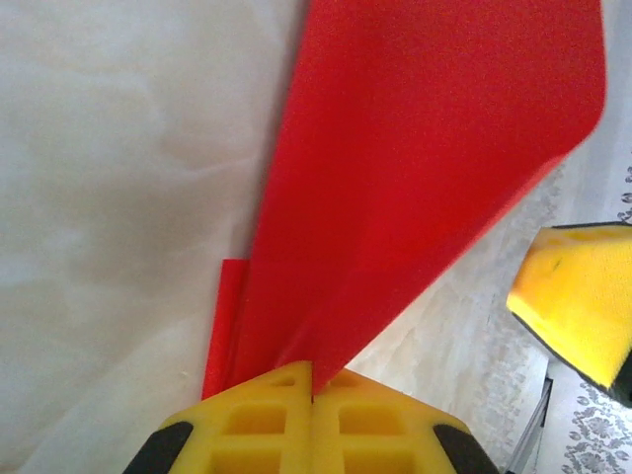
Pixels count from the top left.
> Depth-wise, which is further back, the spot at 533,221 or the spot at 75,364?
The spot at 533,221 is farther.
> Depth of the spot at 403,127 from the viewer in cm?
It's roughly 10.9 cm from the lens.
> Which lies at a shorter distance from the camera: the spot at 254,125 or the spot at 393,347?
The spot at 254,125 is closest.
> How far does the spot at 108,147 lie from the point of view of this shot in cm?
Maybe 6.0 cm.
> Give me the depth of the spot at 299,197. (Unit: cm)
That's 9.1 cm.
